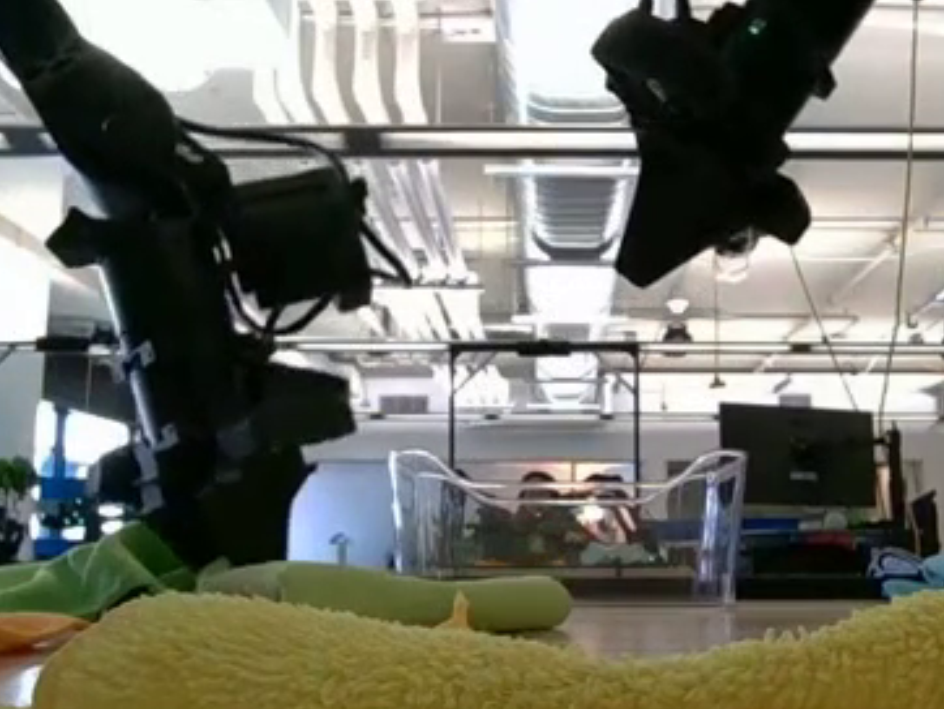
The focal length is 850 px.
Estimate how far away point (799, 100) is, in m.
0.44
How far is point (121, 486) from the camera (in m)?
0.46
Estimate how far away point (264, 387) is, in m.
0.44
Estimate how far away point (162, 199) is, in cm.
45.3
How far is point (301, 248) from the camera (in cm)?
43.9
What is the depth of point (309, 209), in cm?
44.3
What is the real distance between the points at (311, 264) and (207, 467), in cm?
12.0
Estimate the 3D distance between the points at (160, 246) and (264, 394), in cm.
11.3
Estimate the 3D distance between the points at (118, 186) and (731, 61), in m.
0.31
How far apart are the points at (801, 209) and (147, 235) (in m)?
0.36
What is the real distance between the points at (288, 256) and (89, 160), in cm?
10.1
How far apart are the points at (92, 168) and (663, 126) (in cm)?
28.2
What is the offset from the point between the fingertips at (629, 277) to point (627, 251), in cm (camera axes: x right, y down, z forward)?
-0.2, -1.1, -1.2
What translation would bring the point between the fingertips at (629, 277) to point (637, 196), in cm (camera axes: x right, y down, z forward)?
0.3, -3.9, -1.9
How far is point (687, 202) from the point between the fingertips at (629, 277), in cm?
5.6
